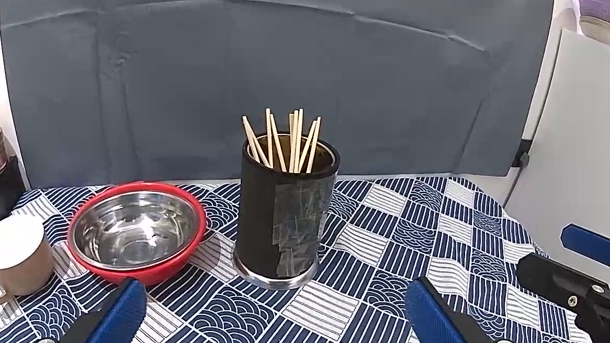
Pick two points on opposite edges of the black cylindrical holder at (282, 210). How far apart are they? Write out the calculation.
True size ≈ 9.5 cm
Edge pixels: (239, 209), (324, 216)
Size in pixels = sqrt((324 - 239)^2 + (216 - 209)^2) = 85 px
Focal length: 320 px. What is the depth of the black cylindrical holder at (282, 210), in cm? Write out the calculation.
Distance = focal length * true size / size in pixels = 320 * 9.5 / 85 = 35.8 cm
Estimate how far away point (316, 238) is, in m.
0.373
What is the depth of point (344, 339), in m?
0.328
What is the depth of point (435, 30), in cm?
49.0
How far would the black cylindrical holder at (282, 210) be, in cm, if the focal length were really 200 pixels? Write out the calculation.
Distance = focal length * true size / size in pixels = 200 * 9.5 / 85 = 22.4 cm
